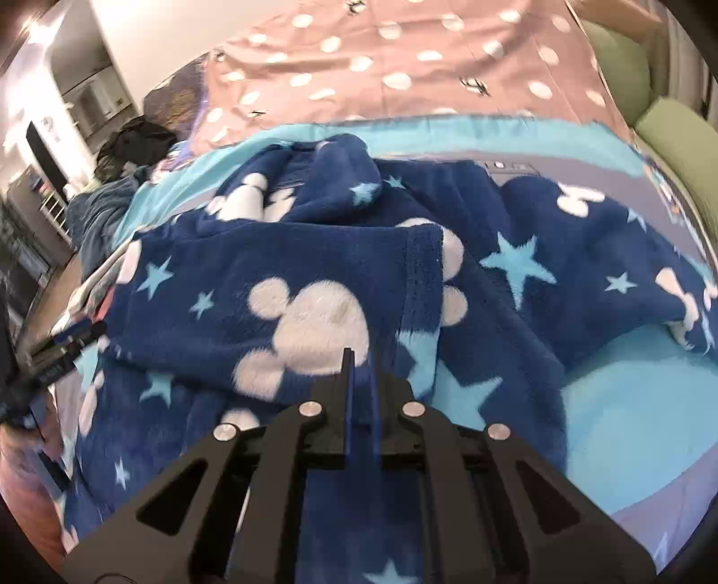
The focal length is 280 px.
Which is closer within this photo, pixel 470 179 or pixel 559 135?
pixel 470 179

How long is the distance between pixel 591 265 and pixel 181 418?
0.979ft

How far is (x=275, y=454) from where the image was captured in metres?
0.060

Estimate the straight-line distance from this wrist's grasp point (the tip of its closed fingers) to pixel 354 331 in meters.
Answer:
0.025

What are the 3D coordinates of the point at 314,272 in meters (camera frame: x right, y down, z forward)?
(-0.029, -0.009, 0.176)

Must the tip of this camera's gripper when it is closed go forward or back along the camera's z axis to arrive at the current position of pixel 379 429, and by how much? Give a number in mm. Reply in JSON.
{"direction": "back", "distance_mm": 54}

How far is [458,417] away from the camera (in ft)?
0.382

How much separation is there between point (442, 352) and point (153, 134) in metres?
1.310

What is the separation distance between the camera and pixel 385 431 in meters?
0.074

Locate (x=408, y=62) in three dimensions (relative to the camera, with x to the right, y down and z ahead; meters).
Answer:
(0.134, -0.615, 0.567)

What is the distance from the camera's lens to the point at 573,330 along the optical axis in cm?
12.2

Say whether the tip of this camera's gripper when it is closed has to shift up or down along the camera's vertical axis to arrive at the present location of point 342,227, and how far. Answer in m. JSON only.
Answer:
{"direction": "up", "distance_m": 0.076}

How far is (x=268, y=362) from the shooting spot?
15.0cm

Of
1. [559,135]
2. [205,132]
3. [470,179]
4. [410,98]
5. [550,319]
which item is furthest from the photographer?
[205,132]

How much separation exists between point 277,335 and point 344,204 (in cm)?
11.5

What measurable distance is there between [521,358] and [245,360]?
6.13 inches

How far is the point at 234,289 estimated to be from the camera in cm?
19.4

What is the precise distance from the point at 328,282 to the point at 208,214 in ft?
0.621

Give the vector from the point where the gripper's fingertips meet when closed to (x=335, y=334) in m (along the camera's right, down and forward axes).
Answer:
(-0.014, -0.010, 0.023)

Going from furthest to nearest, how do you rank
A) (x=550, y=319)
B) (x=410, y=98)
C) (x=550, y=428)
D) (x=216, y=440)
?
(x=410, y=98), (x=550, y=319), (x=550, y=428), (x=216, y=440)

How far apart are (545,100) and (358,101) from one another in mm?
482

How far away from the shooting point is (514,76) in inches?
19.30

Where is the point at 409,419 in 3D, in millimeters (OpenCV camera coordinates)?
(15, 40, 76)

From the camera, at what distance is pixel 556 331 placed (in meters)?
0.124

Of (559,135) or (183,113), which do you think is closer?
(559,135)

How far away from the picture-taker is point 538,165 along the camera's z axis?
0.259 meters

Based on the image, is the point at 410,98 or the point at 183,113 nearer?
the point at 410,98
